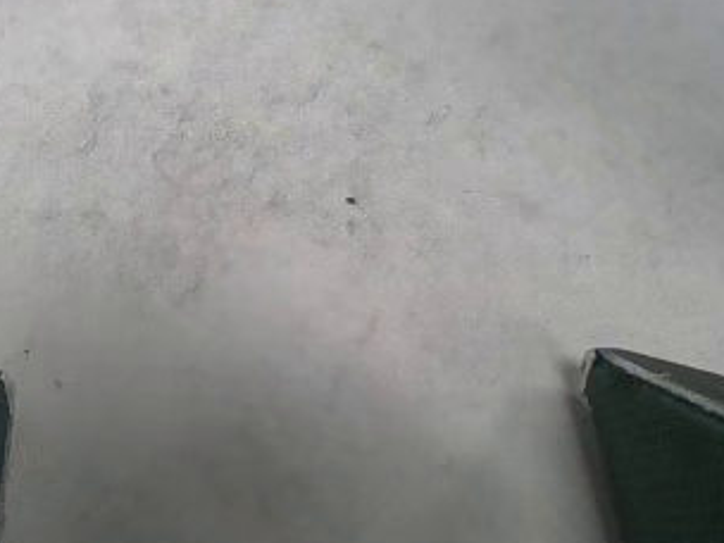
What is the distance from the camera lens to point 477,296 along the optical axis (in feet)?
0.381

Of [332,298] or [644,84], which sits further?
[644,84]

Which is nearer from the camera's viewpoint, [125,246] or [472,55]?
[125,246]

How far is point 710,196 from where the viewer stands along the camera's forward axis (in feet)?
0.421

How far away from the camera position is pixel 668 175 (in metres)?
0.130

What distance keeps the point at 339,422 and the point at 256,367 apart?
12 mm

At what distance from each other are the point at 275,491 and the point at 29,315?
3.6cm

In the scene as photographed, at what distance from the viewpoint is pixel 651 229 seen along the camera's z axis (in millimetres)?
125

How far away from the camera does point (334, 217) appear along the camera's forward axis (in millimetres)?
120

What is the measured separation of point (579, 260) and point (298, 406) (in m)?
0.041

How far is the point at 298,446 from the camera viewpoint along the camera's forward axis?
10.1cm

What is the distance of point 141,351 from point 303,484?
25mm

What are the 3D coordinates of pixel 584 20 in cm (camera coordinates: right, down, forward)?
(3.1, -3.6, 14.4)

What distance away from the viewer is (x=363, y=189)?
12.3cm

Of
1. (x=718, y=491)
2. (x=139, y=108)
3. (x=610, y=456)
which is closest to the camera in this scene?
(x=718, y=491)

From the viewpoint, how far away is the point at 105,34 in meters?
0.131

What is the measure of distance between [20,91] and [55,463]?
55 mm

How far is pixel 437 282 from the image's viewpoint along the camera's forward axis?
0.383 ft

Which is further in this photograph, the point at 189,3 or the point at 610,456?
the point at 189,3

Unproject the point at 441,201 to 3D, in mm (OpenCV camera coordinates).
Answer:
(10, -9, 123)

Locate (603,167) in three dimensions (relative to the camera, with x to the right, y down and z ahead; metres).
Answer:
(0.031, -0.013, 0.129)

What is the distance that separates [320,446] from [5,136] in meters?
0.059

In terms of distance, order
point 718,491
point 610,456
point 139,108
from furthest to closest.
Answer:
point 139,108
point 610,456
point 718,491
